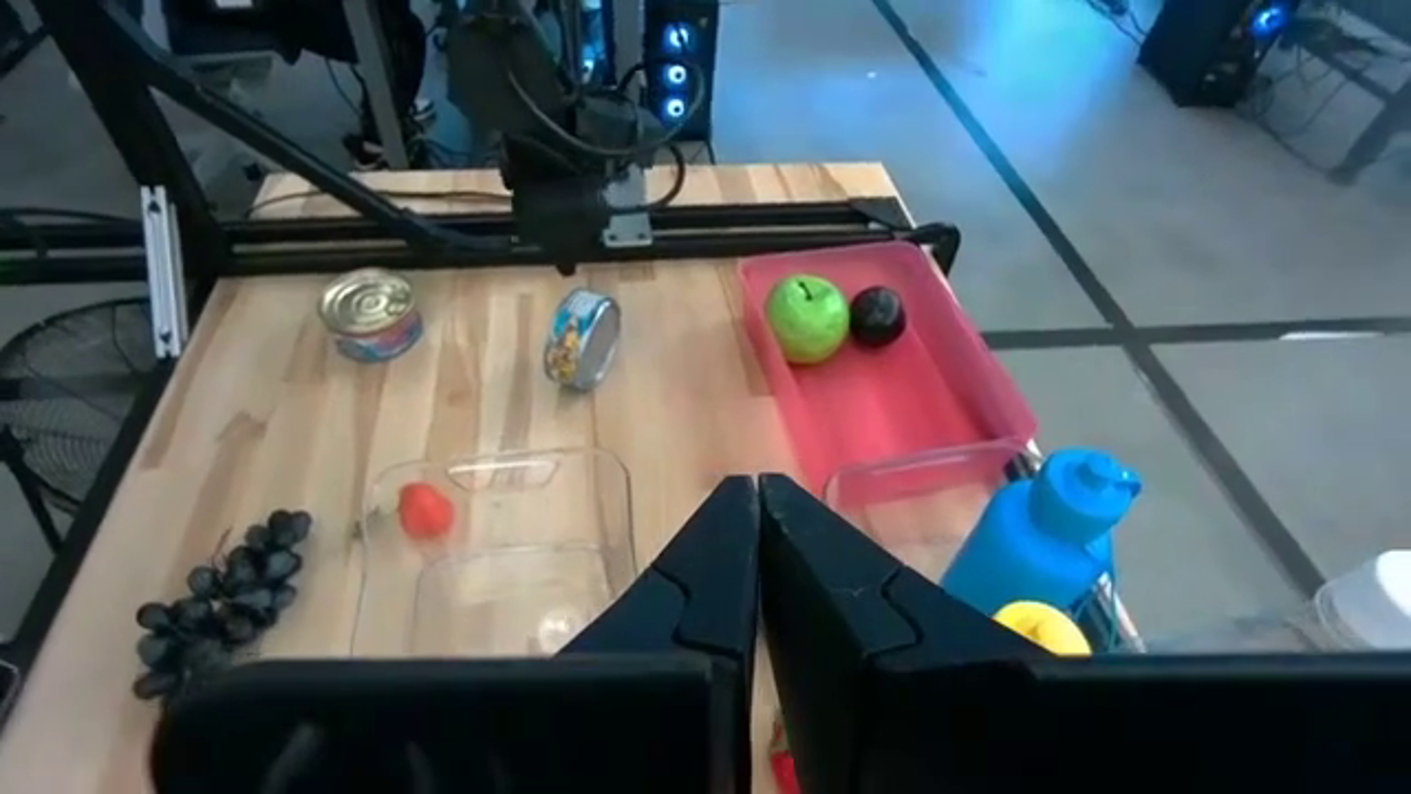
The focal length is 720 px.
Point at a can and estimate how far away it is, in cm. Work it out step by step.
Position in the image: (369, 312)
Edge pixels: (350, 271), (393, 356)
Size in pixels = √((393 - 350)² + (356 - 271)²) = 95 px
True size ≈ 9.1 cm
Distance from the camera = focal length · true size / size in pixels = 720 · 9.1 / 95 = 69.0 cm
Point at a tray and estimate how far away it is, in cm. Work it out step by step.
Position in the image: (492, 592)
Edge pixels: (367, 559), (632, 548)
Size in pixels = √((632 - 367)² + (559 - 548)²) = 265 px
True size ≈ 19.6 cm
Distance from the camera = focal length · true size / size in pixels = 720 · 19.6 / 265 = 53.3 cm
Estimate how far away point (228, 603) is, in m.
0.458
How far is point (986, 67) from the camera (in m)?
3.297
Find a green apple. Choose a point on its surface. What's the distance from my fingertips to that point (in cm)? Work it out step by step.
Where the fingertips would meet: pixel (771, 513), depth ≈ 10.9 cm
Green apple: pixel (805, 305), depth ≈ 64.6 cm
Ahead = object depth - fingertip depth = 64.6 - 10.9 = 53.7 cm
Right of the fingertips ≈ 8.3 cm
Down from the fingertips ≈ -9.5 cm
Total distance = √(ahead² + right² + down²) = √(53.7² + 8.3² + (-9.5)²) = 55.2 cm
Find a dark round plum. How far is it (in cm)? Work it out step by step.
Position in the image: (878, 316)
Edge pixels: (877, 287), (877, 345)
Size in pixels = 345 - 287 = 58 px
True size ≈ 5.5 cm
Distance from the camera = focal length · true size / size in pixels = 720 · 5.5 / 58 = 68.3 cm
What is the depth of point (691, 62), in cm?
240.5
